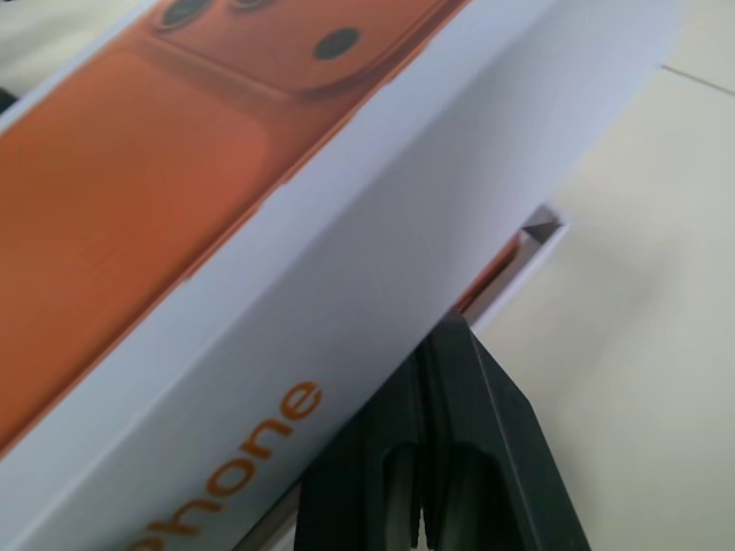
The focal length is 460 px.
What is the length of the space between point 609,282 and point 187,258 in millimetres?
125

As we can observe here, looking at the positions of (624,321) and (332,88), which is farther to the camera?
(624,321)

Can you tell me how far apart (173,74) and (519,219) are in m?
0.07

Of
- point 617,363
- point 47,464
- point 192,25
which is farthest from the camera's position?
point 617,363

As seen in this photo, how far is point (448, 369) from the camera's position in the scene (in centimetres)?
6.6

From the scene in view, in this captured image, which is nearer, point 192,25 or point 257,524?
point 257,524

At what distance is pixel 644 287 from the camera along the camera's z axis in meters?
0.14

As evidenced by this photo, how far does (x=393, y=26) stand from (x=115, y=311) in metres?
0.05

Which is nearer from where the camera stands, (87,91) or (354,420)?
(354,420)

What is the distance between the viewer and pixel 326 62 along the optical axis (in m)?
0.07

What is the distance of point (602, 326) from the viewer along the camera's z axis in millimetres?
129

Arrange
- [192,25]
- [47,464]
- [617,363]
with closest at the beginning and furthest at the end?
1. [47,464]
2. [192,25]
3. [617,363]

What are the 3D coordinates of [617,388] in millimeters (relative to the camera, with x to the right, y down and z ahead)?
(69, 30, 121)

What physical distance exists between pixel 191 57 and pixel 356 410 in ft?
0.23

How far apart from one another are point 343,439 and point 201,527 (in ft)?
0.07

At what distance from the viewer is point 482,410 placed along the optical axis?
61 mm

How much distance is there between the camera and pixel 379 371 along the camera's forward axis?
6.3 cm

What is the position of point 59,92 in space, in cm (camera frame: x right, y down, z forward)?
(-6.6, -4.0, 9.8)

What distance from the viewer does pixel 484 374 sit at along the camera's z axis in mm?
66

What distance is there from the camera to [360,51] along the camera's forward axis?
2.52 inches

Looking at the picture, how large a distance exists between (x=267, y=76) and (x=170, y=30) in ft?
0.12

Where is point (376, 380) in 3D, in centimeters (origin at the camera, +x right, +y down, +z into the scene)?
(0.2, 1.5, 6.3)

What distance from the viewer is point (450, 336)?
2.79 inches
